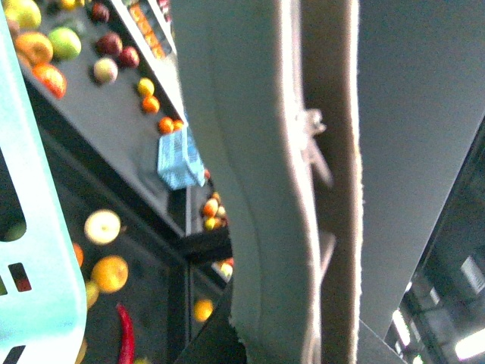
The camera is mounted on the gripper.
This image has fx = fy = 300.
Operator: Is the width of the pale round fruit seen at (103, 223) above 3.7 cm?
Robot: yes
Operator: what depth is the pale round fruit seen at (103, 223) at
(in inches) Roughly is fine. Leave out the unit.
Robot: 29
